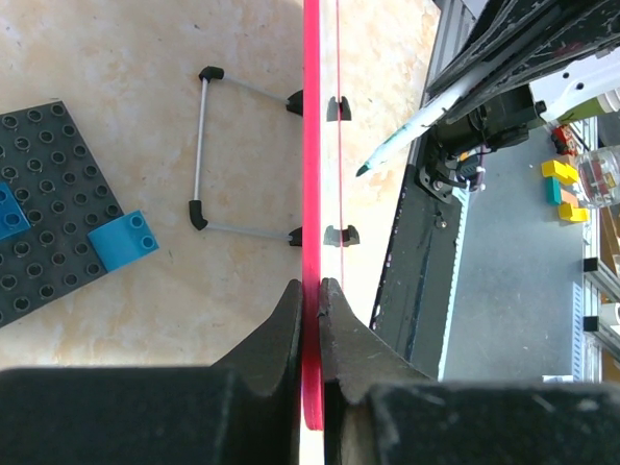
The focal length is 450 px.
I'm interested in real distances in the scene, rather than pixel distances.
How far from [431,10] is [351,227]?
44.3 cm

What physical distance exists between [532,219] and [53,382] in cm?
85.4

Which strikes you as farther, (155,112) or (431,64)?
(431,64)

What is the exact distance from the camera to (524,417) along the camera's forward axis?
3.1 cm

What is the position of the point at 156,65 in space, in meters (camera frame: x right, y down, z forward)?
(-0.134, -0.146, 0.392)

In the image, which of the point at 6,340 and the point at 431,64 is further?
the point at 431,64

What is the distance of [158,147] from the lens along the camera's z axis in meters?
0.379

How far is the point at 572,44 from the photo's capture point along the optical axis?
0.187 m

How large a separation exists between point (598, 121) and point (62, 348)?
4.071 ft

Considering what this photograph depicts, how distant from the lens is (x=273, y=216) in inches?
17.32

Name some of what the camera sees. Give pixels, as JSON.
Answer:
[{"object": "wire stand", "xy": [200, 138]}]

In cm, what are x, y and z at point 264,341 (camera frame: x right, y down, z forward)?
(-0.9, 2.2, 9.3)

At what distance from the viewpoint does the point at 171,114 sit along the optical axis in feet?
1.285

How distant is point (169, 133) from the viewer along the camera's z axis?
0.387 meters

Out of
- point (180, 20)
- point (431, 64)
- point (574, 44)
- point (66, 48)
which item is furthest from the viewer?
point (431, 64)

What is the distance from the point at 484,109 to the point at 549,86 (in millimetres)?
79

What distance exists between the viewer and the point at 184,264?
14.67 inches

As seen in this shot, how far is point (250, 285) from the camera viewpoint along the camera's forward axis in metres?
0.409
